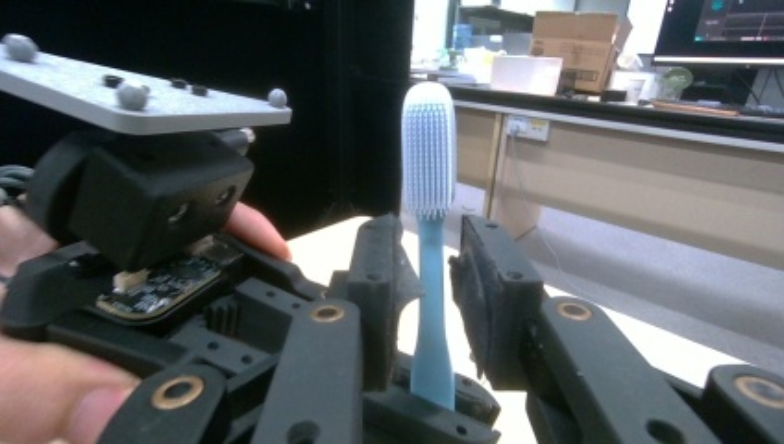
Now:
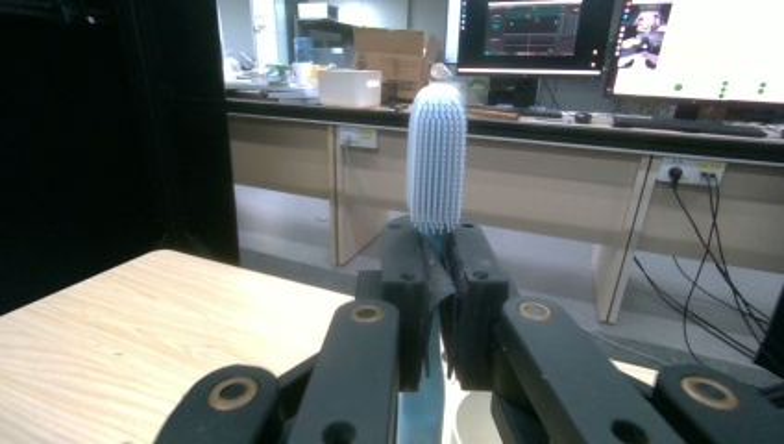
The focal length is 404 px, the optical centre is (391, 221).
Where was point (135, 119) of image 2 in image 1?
[325, 96]
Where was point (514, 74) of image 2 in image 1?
[733, 65]
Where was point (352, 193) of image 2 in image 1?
[511, 185]
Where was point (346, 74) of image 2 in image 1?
[523, 61]
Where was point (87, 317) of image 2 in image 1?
[318, 266]
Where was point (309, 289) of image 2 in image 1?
hidden
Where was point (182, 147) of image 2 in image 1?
[360, 124]
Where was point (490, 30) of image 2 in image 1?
[709, 11]
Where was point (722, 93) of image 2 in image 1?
out of view
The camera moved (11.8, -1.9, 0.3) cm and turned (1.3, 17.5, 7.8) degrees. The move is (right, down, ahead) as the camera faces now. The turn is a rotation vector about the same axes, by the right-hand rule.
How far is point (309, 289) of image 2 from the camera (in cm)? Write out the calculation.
Same point in image 1: hidden, so can't triangulate
Estimated depth ~ 53.6 cm
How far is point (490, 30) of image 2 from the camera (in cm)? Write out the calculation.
Same point in image 1: (709, 11)
Lens distortion: small
Without the rotation = (709, 11) rotated by (-1.3, -17.5, -7.8) degrees = (518, 26)
Disparity in x = 518 - 490 = 28 px
Pixels from centre = 518 - 391 = 127 px
Depth = (focal length * move right - pixels from centre * move ahead) / disparity = (404 * 11.8 - 127 * 0.3) / 28 = (4767.2 - 38.1) / 28 = 4729.1 / 28 = 168.9 cm
